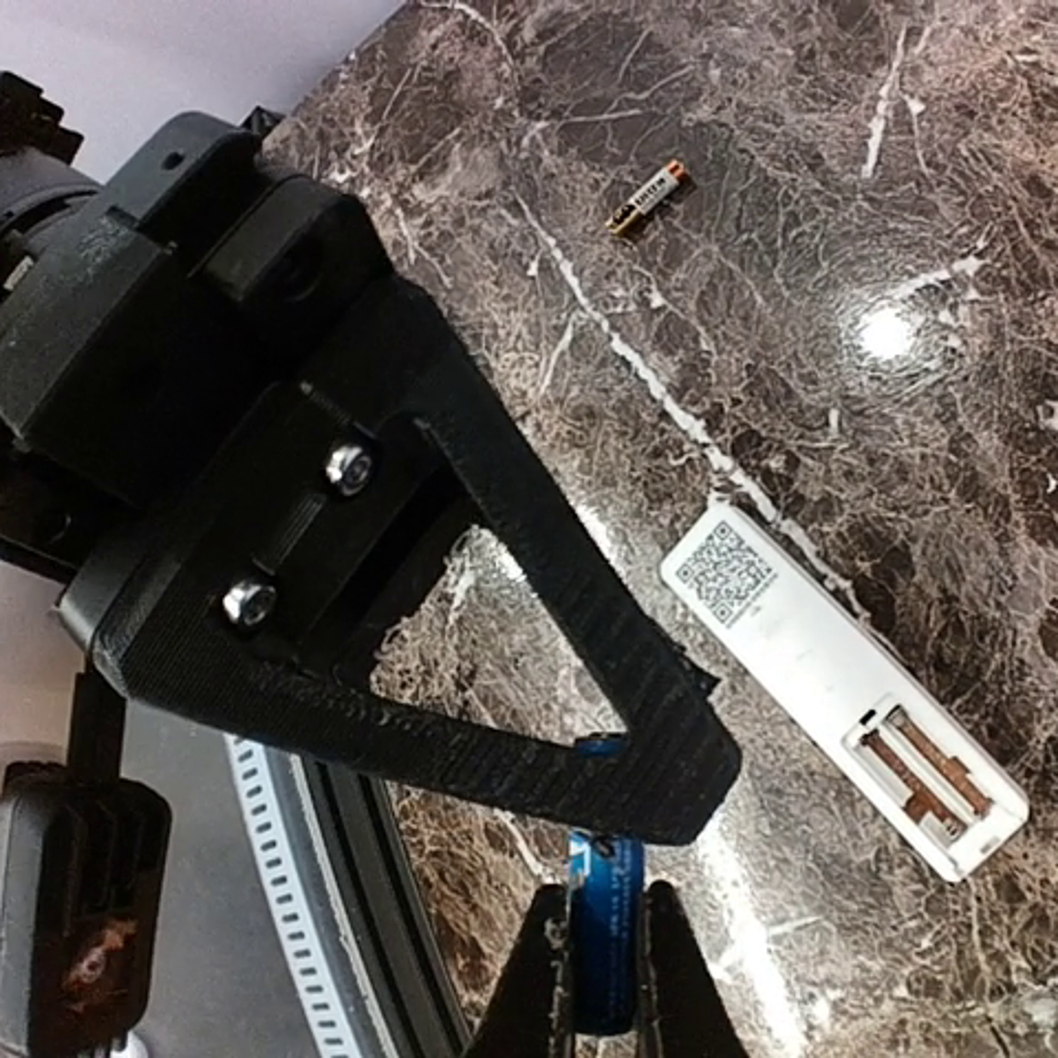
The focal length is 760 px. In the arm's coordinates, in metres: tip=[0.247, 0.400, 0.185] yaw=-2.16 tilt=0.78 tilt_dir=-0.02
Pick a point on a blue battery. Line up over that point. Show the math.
Blue battery: pixel (605, 865)
Going straight down, the gripper lands at: (604, 913)
Error right in the picture: about 0.004 m
Error up in the picture: about 0.009 m
Picture right, in the arm's axes = (cos(yaw), sin(yaw)) = (cos(-2.16), sin(-2.16)) = (-0.556, -0.831)
Picture up, in the arm's axes = (-sin(yaw), cos(yaw)) = (0.831, -0.556)
Move = error right * picture right + error up * picture up = 0.004 * (-0.556, -0.831) + 0.009 * (0.831, -0.556) = (0.005, -0.008) m
New position = tip + move = (0.247, 0.400) + (0.005, -0.008) = (0.252, 0.392) m
Length of the move = sqrt(0.005^2 + (-0.008)^2) = 0.009 m
Lined up before moving (within 0.02 m)? 0.009 < 0.02, so yes
